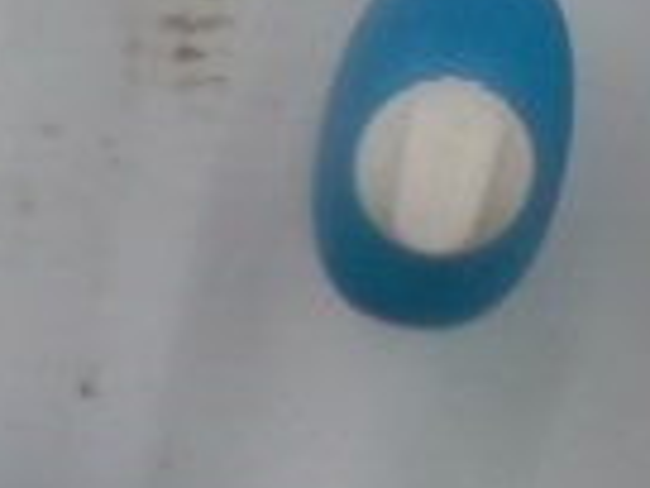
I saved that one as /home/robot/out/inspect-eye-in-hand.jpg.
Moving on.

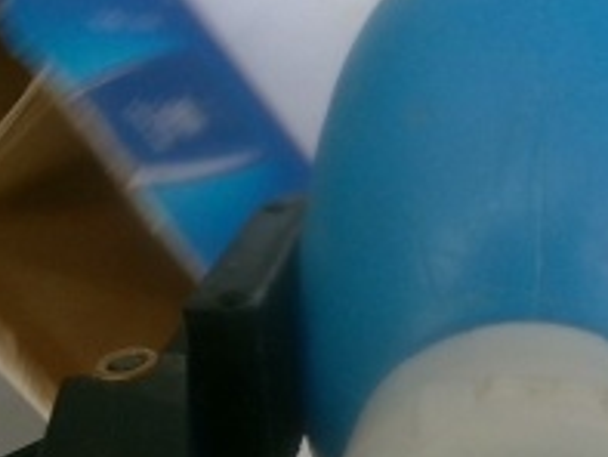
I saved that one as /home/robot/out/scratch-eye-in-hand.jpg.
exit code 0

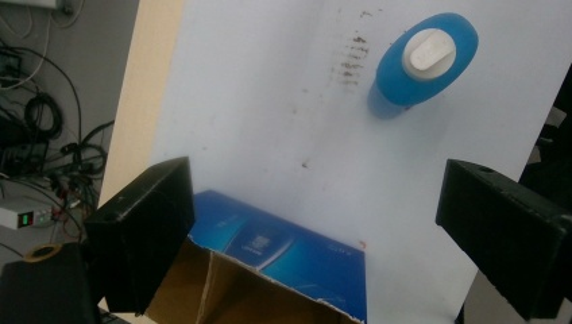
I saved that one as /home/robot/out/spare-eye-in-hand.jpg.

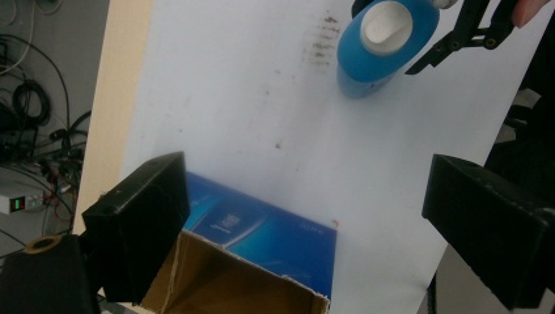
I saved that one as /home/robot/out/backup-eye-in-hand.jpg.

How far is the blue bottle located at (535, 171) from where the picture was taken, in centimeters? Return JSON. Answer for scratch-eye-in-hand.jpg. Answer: {"result_cm": 6.9}
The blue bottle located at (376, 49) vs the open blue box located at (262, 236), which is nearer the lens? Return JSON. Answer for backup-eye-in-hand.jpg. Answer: {"result": "blue bottle"}
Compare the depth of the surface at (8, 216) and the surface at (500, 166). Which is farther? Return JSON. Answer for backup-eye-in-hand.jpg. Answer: {"result": "surface at (8, 216)"}
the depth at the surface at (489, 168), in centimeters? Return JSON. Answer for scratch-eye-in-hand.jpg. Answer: {"result_cm": 7.1}
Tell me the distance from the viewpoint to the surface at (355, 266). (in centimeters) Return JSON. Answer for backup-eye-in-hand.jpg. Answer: {"result_cm": 40.1}
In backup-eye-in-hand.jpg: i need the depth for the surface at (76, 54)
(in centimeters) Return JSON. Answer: {"result_cm": 123.6}
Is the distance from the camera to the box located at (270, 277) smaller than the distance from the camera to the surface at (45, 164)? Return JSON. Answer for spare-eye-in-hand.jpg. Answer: {"result": true}
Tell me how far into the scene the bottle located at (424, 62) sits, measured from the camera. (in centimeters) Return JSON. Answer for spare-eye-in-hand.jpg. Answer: {"result_cm": 19.1}
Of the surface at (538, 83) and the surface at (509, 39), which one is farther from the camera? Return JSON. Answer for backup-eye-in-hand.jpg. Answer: {"result": "surface at (538, 83)"}
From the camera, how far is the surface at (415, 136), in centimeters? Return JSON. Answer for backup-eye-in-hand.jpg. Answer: {"result_cm": 36.4}
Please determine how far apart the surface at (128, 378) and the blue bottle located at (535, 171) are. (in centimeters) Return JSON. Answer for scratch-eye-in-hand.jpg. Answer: {"result_cm": 4.8}
